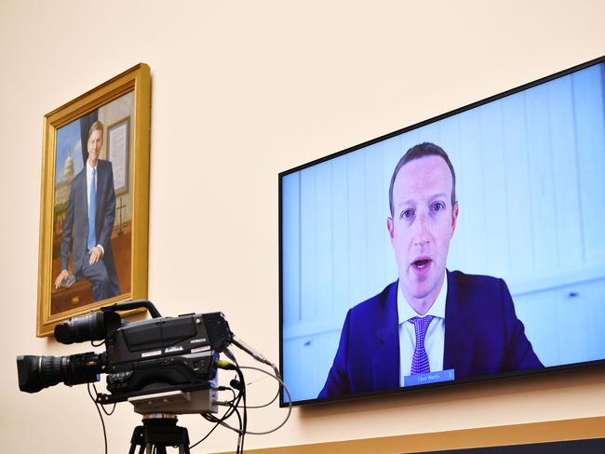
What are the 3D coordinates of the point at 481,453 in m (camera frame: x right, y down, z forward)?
(0.42, 0.53, 2.23)

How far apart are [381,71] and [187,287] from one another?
1049 mm

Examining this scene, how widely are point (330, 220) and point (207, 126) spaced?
82cm

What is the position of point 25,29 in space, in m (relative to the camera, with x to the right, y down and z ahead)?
(-1.34, -0.96, 4.64)

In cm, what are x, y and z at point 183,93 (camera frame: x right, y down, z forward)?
(-44, -50, 358)

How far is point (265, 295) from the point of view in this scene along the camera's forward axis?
3.05 metres

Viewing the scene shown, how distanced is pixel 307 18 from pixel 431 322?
1170mm

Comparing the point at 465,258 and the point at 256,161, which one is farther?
the point at 256,161

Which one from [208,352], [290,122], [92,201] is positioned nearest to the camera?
[208,352]

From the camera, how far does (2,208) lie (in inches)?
176

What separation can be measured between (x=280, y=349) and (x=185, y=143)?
39.3 inches

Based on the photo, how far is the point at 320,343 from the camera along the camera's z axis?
2.77 meters

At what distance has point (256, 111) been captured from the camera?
10.7 ft

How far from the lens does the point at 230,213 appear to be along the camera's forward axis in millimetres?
3262

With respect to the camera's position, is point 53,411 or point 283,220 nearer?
point 283,220

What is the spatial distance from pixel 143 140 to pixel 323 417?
4.68 feet

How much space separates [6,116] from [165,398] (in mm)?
2899

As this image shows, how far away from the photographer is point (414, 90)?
2744 mm

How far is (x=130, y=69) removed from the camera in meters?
3.76

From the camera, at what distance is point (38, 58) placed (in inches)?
177

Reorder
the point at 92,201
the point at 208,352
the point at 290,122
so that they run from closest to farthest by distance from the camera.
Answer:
the point at 208,352, the point at 290,122, the point at 92,201

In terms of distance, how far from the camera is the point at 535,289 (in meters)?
2.27
